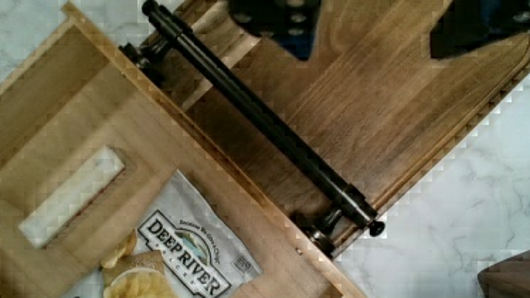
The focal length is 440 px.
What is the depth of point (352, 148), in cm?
45.7
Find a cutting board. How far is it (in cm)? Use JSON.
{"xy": [376, 121], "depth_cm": 45.8}
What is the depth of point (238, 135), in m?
0.464
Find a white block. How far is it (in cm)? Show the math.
Position in the image: (71, 196)
Edge pixels: (27, 239), (115, 154)
Apparent size = sqrt((115 - 27)**2 + (239 - 154)**2) = 122 px
Physical size ~ 11.4 cm
Distance = focal length * physical size / apparent size = 440 * 11.4 / 122 = 41.1 cm
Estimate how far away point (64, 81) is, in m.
0.427
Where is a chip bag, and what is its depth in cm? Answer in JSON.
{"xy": [170, 277], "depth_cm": 39.8}
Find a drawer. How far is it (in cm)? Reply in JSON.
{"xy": [119, 185], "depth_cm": 44.8}
